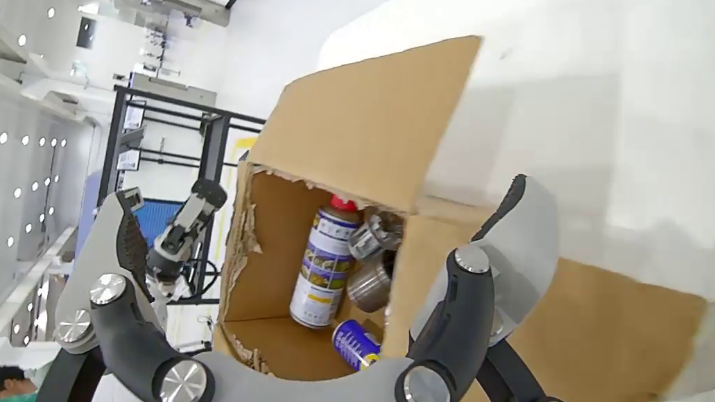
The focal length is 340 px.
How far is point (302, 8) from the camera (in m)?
2.65
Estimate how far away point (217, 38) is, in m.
5.02
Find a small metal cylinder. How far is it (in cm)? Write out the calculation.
Location: (371, 282)
Endpoints: (365, 311), (373, 257)
Size in pixels = sqrt((373 - 365)^2 + (311 - 257)^2) = 55 px
True size ≈ 6.2 cm
Distance from the camera = focal length * true size / size in pixels = 340 * 6.2 / 55 = 38.3 cm
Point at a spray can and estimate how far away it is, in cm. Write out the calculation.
Location: (327, 262)
Endpoints: (303, 256), (350, 269)
Size in pixels = sqrt((350 - 303)^2 + (269 - 256)^2) = 49 px
True size ≈ 6.0 cm
Distance from the camera = focal length * true size / size in pixels = 340 * 6.0 / 49 = 41.6 cm
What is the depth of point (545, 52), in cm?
28.4
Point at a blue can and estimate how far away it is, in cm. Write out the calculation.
Location: (352, 340)
Endpoints: (343, 357), (368, 333)
Size in pixels = sqrt((368 - 343)^2 + (357 - 333)^2) = 35 px
True size ≈ 3.7 cm
Distance from the camera = focal length * true size / size in pixels = 340 * 3.7 / 35 = 35.9 cm
